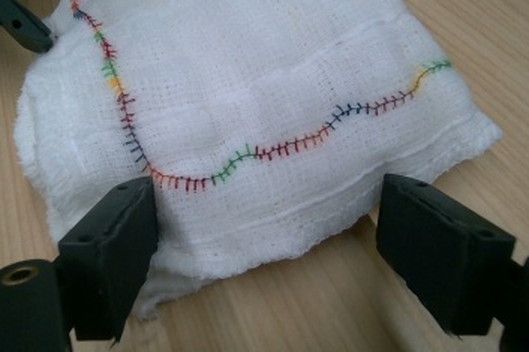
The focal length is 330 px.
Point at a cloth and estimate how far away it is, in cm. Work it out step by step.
Position in the image: (261, 98)
Endpoints: (34, 184), (426, 30)
Size in the image = sqrt((426 - 34)**2 + (184 - 30)**2) = 421 px
Real size ~ 12.5 cm
Depth = focal length * real size / size in the image = 330 * 12.5 / 421 = 9.8 cm
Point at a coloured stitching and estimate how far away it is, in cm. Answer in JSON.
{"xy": [176, 181], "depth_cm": 9.0}
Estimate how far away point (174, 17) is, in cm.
11.7
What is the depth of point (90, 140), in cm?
9.1
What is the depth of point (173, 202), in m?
0.085
